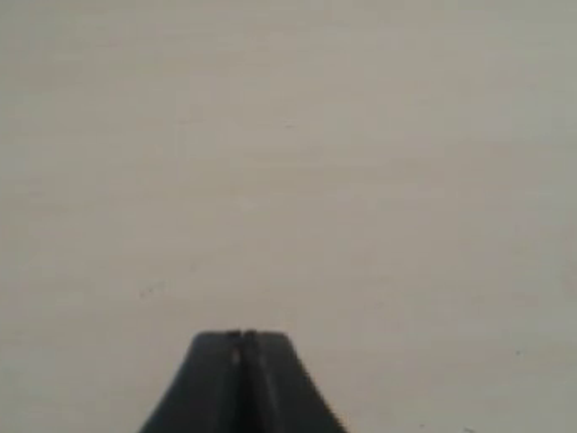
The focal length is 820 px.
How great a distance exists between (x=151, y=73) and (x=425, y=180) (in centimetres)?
20.7

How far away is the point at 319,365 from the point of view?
1.124 feet

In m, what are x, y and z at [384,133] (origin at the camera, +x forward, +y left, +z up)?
(0.475, -0.055, 0.048)

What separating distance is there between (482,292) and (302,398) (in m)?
0.29

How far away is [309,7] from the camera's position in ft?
2.00

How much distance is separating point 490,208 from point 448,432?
13.8 cm

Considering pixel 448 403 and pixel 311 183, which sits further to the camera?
pixel 311 183

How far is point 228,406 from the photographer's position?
9.4 cm

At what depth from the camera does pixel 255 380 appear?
0.10 meters

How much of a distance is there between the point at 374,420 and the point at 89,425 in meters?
0.11

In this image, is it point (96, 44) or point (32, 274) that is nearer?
point (32, 274)

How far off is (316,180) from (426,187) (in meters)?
0.06

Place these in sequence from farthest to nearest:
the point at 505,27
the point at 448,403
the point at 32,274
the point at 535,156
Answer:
the point at 505,27 > the point at 535,156 > the point at 32,274 > the point at 448,403

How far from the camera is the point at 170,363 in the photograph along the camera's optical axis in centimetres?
34.5

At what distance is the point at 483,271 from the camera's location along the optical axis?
38.4 cm

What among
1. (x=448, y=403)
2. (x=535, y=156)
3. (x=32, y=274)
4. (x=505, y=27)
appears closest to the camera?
(x=448, y=403)

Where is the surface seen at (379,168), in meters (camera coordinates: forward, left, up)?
(0.448, -0.049, 0.026)

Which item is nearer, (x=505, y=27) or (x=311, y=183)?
(x=311, y=183)

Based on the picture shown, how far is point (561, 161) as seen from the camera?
449 millimetres

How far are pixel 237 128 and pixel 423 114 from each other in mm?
110

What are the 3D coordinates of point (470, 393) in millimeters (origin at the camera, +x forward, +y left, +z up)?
(331, -70, -68)

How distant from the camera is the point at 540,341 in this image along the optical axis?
350mm

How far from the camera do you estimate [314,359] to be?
0.34 metres
